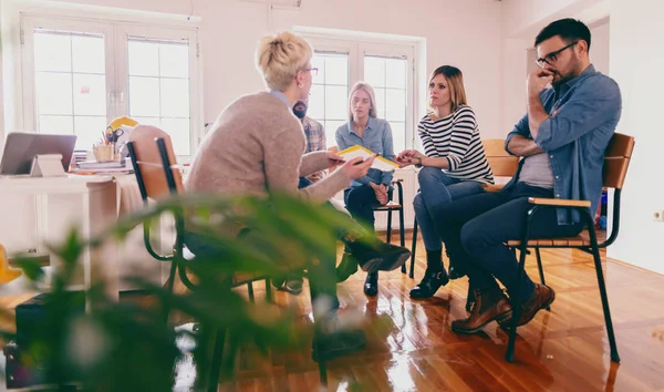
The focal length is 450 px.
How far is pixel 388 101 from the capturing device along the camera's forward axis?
4.85 metres

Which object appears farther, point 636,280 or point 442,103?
point 636,280

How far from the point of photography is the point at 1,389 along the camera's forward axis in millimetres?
203

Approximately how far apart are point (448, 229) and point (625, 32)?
8.35 feet

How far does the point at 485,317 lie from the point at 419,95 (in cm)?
341

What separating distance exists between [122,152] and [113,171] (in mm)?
268

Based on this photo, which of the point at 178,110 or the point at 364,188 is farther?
the point at 178,110

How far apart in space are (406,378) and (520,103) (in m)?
4.18

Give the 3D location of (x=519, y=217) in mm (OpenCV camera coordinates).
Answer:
(707, 81, 1681)

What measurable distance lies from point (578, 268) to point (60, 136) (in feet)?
10.7

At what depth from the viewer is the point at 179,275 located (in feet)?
0.68

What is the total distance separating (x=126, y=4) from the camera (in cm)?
369

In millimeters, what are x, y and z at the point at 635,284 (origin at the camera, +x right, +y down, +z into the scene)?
(1884, 546, 2766)

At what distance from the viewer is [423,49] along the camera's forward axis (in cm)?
472

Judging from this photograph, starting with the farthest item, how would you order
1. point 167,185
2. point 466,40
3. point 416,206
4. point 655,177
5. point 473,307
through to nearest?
point 466,40, point 655,177, point 416,206, point 473,307, point 167,185

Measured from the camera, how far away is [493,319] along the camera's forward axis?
1.84 m

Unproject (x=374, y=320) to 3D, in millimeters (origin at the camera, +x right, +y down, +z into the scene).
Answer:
(24, 71, 253)

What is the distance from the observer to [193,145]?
13.5 ft

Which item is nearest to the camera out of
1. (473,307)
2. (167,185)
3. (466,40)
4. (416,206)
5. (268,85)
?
(167,185)

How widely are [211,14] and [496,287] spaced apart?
3.34 metres

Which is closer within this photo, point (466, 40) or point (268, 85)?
point (268, 85)

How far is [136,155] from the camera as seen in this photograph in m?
1.56

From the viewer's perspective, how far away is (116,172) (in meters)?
2.08
